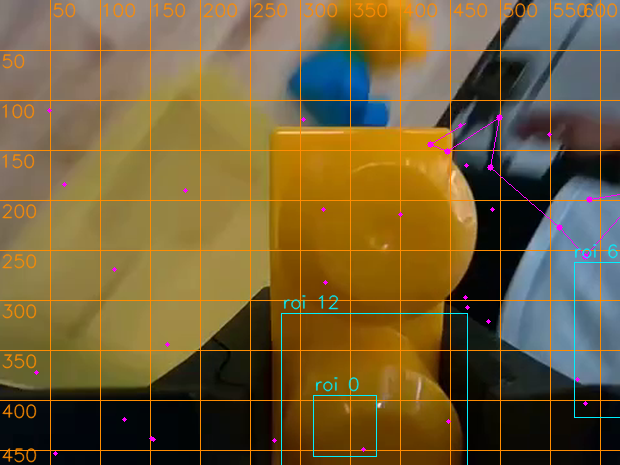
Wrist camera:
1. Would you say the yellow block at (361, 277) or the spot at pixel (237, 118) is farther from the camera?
The spot at pixel (237, 118) lies farther out.
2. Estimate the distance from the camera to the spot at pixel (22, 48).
Roughly 20.8 cm from the viewpoint.
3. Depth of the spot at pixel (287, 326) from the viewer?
The depth is 7.4 cm.
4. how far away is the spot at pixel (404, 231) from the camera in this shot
The spot at pixel (404, 231) sits about 6.6 cm away.
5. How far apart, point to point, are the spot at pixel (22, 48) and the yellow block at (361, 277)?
Best guess: 23.1 cm.
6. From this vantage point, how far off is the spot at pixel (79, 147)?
Depth: 23.7 cm.
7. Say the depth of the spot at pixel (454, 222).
Estimated at 6.6 cm.
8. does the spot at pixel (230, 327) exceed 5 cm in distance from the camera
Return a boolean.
true
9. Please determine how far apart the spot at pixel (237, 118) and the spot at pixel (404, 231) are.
About 24.8 cm.
